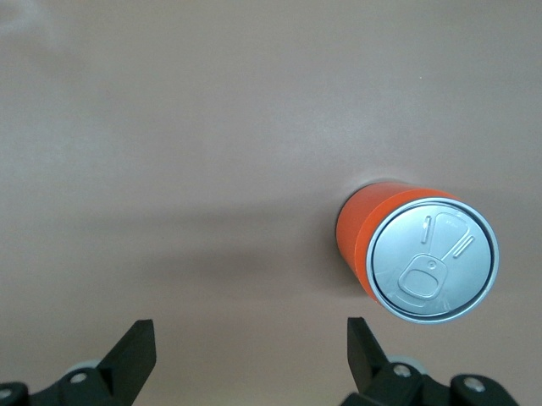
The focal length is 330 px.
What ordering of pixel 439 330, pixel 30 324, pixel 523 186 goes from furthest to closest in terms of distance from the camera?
pixel 30 324
pixel 439 330
pixel 523 186

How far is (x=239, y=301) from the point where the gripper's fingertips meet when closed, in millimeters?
499

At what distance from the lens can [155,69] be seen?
1.953 ft

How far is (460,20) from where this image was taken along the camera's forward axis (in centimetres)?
55.7

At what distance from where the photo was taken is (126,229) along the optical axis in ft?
2.09

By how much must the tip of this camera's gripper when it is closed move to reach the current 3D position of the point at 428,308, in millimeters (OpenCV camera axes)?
(210, 74, 256)

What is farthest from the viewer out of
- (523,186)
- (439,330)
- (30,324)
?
(30,324)

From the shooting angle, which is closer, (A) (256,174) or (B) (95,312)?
(A) (256,174)

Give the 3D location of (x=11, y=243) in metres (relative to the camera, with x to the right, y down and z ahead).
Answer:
(-0.527, 0.078, 0.653)

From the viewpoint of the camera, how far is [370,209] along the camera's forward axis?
0.46 m

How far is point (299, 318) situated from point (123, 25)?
63.8 cm

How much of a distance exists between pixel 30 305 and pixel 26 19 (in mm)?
554

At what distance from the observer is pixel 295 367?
654mm

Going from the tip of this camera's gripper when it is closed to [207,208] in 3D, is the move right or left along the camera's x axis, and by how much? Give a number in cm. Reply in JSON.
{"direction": "left", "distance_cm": 11.4}

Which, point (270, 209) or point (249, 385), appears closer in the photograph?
point (270, 209)

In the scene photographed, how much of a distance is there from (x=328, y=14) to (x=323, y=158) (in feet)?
0.82

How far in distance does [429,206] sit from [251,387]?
0.51 meters

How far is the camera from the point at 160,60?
0.59 metres

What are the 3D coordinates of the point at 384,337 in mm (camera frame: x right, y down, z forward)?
(218, 259, 635)

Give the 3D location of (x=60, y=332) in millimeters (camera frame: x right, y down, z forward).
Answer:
(-439, 266, 670)

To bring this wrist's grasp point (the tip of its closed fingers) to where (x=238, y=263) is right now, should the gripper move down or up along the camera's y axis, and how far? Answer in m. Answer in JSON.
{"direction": "down", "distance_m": 0.054}

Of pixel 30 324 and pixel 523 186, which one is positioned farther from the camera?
pixel 30 324

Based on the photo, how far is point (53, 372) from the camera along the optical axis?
68.0 centimetres

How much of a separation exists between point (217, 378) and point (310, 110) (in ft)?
1.84

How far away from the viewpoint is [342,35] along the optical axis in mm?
570

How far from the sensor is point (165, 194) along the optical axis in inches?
24.54

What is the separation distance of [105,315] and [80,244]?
15.3 centimetres
